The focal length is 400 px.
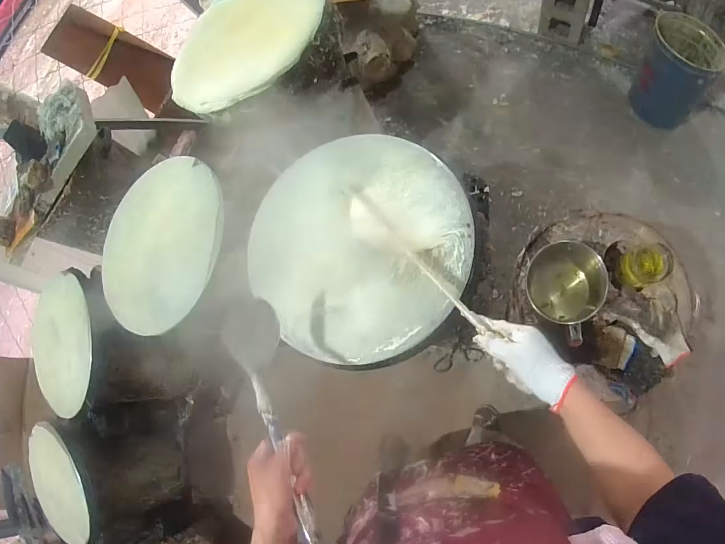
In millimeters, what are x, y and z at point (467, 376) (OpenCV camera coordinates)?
(344, 345, 1269)

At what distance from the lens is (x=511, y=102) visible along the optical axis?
1.432 m

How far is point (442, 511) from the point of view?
438 millimetres

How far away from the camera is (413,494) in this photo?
505 millimetres

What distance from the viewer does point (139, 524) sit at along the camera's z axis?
0.959m

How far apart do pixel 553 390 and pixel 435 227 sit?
30.3cm

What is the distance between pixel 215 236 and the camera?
0.729 metres

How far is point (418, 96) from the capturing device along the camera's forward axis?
1524 mm

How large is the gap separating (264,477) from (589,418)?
14.61 inches

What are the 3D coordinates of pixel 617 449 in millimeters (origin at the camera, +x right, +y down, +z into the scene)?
(271, 190, 340)

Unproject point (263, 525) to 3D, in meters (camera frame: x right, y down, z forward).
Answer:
(-0.116, 0.259, 0.356)

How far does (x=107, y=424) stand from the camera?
3.175 ft

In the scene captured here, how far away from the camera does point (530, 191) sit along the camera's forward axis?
4.419 feet

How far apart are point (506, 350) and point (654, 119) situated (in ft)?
4.809

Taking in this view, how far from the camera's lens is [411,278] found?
60.9 centimetres

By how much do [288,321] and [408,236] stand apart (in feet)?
0.778

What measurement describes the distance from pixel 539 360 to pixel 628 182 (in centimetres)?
120.4
